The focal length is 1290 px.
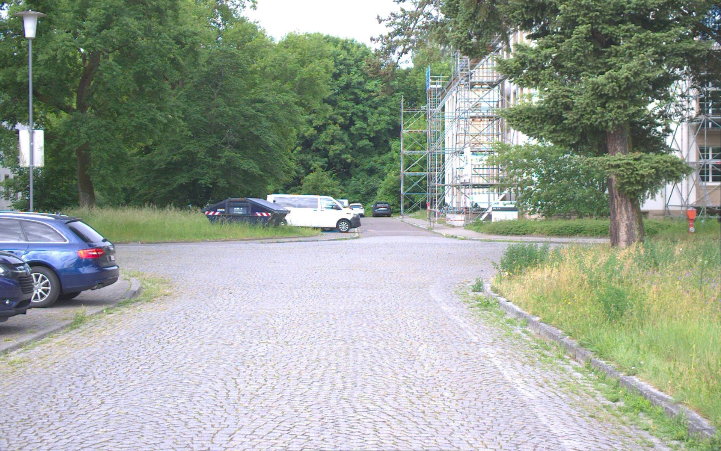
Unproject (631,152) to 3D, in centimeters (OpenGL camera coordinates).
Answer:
(584, 144, -2751)

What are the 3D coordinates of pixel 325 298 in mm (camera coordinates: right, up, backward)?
(-550, -1281, -21509)

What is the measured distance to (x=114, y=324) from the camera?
17.8m

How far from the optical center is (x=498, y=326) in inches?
678

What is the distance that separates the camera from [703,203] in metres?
62.0

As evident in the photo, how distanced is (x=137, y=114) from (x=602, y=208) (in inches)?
1046

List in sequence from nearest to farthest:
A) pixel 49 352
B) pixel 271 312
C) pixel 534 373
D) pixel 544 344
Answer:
pixel 534 373 → pixel 49 352 → pixel 544 344 → pixel 271 312

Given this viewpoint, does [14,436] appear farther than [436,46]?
No

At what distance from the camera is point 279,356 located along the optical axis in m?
13.1

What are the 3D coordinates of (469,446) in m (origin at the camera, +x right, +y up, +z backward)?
(0.73, -1.46, -8.41)

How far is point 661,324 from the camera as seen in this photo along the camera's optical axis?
1313 centimetres

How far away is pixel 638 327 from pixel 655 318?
0.21 metres

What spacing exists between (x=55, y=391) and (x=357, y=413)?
9.10ft

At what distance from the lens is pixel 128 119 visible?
74.8 meters

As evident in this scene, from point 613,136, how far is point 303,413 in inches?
809

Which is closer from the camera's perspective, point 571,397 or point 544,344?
point 571,397

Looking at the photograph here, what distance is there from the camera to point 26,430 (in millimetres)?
8598

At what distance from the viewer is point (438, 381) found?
11468mm

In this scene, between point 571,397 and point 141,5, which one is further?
point 141,5

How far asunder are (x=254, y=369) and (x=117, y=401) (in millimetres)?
2150

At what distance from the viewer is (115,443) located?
8.08m

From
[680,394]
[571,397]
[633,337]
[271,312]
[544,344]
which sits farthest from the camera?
[271,312]

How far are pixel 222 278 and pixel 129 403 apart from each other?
56.2ft
